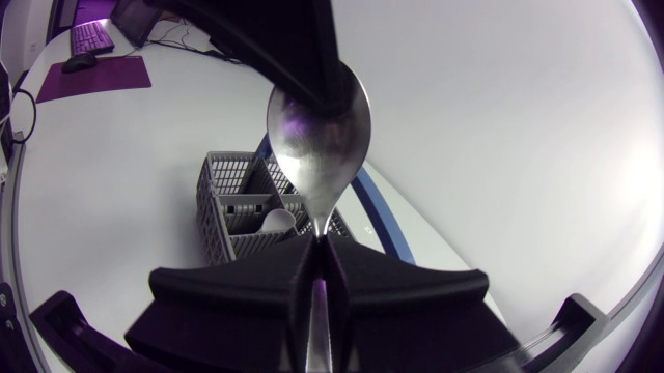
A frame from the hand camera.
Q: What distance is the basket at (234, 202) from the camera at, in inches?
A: Roughly 9.8 inches
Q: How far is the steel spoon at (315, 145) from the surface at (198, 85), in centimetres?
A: Roughly 64.8 centimetres
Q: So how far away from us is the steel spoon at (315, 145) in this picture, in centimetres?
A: Roughly 10.3 centimetres
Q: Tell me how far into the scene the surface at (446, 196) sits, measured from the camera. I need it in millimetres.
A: Roughly 644 millimetres
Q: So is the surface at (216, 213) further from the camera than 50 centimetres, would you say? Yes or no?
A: No
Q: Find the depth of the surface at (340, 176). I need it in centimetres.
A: Roughly 10.4 centimetres
